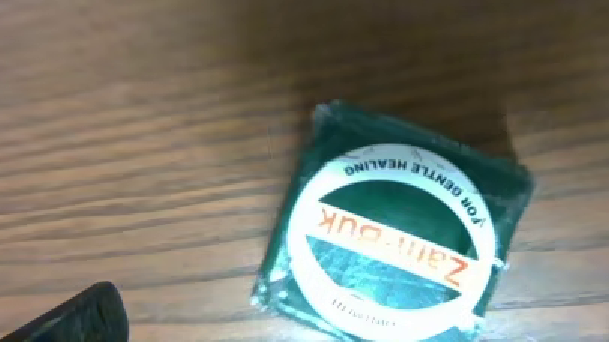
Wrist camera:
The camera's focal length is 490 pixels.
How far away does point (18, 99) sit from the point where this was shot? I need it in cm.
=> 17.9 centimeters
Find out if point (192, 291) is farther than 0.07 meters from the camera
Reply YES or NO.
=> YES
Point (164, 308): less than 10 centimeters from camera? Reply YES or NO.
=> NO
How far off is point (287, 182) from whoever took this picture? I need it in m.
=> 0.163 meters
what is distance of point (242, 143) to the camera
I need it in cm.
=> 16.4 centimeters
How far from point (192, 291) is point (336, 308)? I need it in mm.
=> 60 millimeters
